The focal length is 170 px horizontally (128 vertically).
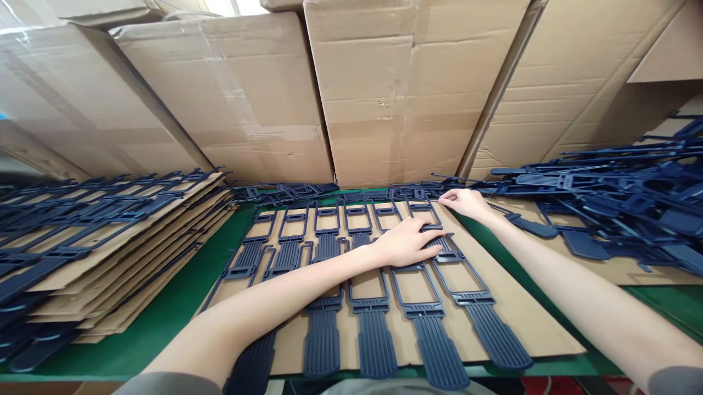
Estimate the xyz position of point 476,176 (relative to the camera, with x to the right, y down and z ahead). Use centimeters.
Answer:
(34.0, -8.1, 48.7)

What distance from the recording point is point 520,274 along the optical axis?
26.3 centimetres

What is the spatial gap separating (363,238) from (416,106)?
1.288ft

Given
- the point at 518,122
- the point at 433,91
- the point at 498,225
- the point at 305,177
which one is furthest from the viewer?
the point at 305,177

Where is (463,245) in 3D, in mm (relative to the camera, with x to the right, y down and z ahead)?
(193, 115, 310)

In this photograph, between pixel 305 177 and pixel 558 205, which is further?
pixel 305 177

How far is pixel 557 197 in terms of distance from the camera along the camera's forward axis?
0.380 metres

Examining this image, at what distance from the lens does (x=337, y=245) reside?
327mm

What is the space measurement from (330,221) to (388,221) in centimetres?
12.9

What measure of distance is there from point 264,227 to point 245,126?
12.95 inches

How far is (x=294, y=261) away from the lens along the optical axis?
0.303 m

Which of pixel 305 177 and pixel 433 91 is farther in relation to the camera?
pixel 305 177

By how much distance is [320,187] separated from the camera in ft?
1.754

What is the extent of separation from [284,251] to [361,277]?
15.5 centimetres

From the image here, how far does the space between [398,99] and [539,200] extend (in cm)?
44.0

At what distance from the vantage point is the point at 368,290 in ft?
0.837

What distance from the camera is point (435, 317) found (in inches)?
8.37

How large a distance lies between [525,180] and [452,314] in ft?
1.348

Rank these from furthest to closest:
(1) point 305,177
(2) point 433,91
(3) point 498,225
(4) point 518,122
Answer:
(1) point 305,177 → (4) point 518,122 → (2) point 433,91 → (3) point 498,225

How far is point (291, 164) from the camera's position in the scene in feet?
1.700

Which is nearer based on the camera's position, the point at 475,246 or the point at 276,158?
the point at 475,246

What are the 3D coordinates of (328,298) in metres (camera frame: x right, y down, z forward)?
(-0.037, 0.185, 0.239)

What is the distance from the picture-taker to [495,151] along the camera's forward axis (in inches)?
17.58
